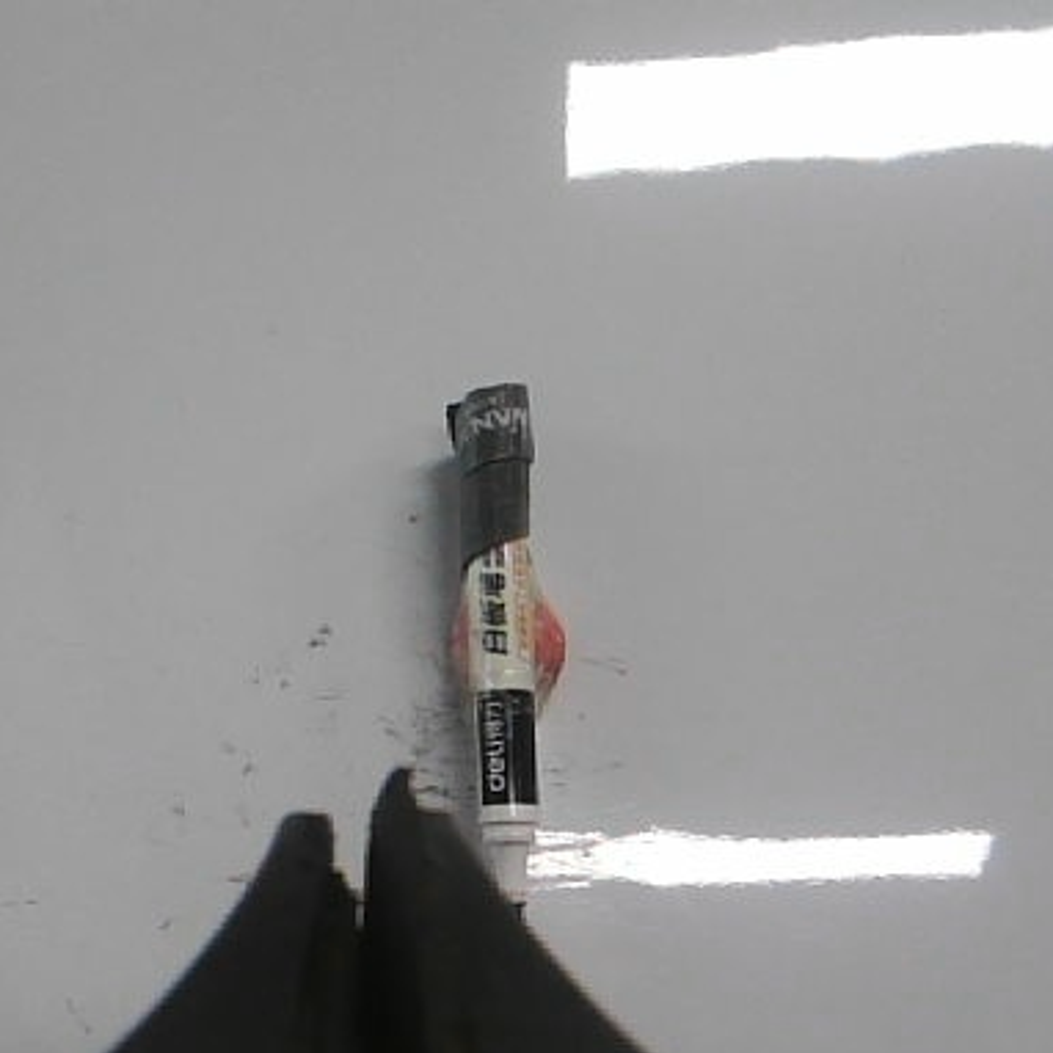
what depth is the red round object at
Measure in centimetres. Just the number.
34.5
